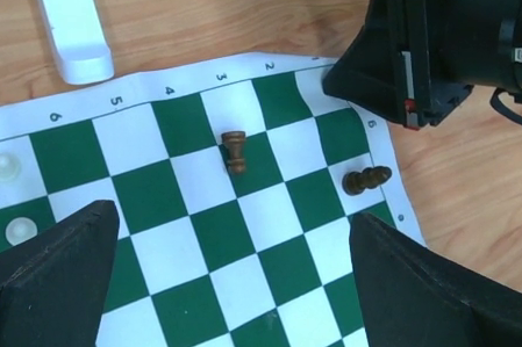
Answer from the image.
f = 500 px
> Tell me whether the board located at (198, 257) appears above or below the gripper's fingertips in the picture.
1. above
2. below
2.
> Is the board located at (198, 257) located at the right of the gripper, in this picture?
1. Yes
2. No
2.
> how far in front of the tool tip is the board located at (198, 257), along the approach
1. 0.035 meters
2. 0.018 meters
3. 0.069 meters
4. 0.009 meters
3.
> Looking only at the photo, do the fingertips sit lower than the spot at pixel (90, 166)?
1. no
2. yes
2.
